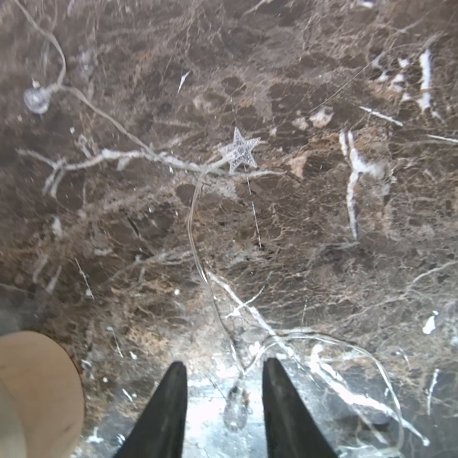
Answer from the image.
How far must the end effector travel sideways and vertically to aim directly at the silver star at pixel x=237, y=151 (cm)? Round it. right by 1, then up by 5
How far forward must the end effector still travel before its fingertips draw level with the silver star at pixel x=237, y=151 (cm)? Round it. 13
